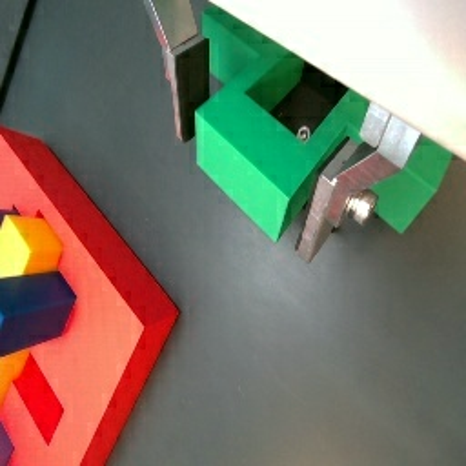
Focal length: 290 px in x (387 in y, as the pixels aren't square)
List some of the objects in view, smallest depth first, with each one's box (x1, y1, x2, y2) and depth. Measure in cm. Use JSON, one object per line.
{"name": "dark blue block", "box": [0, 271, 76, 357], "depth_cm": 20.5}
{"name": "red board", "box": [0, 127, 178, 466], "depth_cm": 21.8}
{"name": "yellow block", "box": [0, 215, 62, 279], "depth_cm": 21.9}

